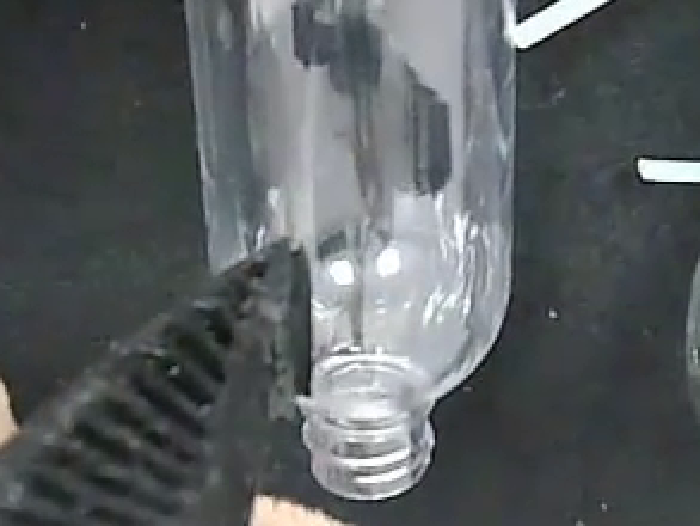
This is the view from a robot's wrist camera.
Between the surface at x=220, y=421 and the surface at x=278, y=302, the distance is 0.022m.
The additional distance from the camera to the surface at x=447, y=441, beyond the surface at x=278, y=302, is 0.072m.
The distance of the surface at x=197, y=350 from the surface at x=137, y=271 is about 0.079m.
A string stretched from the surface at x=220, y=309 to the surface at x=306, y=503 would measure 0.094m.
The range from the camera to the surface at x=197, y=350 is 0.115m.
